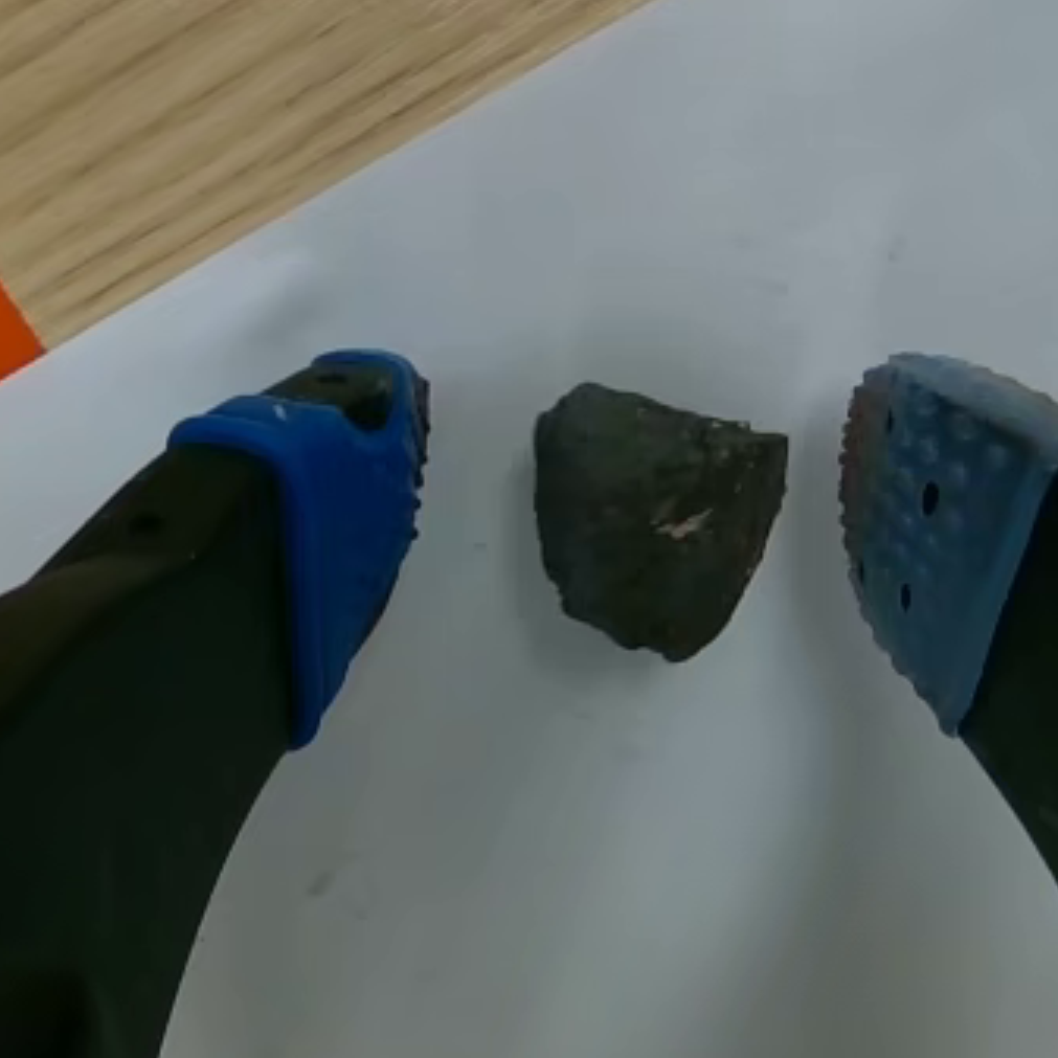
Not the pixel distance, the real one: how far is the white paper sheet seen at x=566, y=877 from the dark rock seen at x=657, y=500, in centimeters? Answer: About 5.3 cm.
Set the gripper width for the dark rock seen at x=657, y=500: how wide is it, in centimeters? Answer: About 2.2 cm.
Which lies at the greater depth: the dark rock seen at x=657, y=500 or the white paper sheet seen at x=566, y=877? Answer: The white paper sheet.
